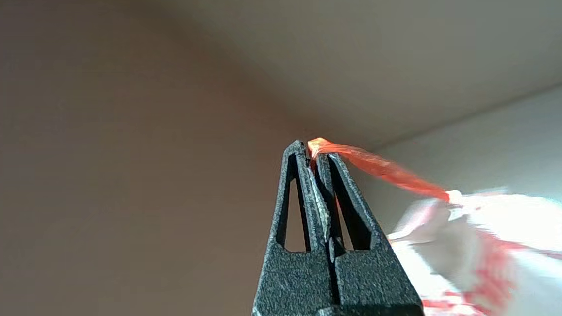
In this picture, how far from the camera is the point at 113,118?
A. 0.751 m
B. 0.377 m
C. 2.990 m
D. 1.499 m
A
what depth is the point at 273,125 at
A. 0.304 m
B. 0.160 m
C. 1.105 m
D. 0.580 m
C
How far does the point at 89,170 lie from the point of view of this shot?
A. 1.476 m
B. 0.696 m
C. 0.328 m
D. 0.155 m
B
